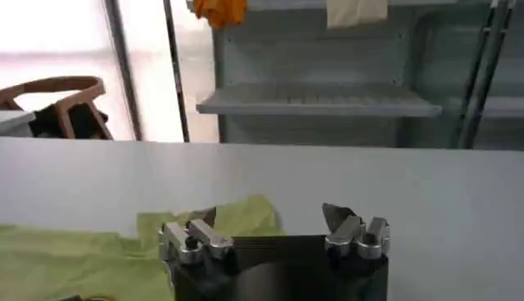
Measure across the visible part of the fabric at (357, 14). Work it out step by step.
Actual size ~ 18.7 cm
Opposite edges: (327, 14), (386, 14)
Size in the image = 386 - 327 = 59 px
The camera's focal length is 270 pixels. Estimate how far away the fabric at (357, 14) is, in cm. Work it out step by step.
Distance = focal length * actual size / size in the image = 270 * 18.7 / 59 = 85.6 cm
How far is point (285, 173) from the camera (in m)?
0.41
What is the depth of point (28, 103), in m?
1.72
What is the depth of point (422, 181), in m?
0.38
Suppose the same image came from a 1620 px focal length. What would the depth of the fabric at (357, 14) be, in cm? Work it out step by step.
Distance = focal length * actual size / size in the image = 1620 * 18.7 / 59 = 513.5 cm
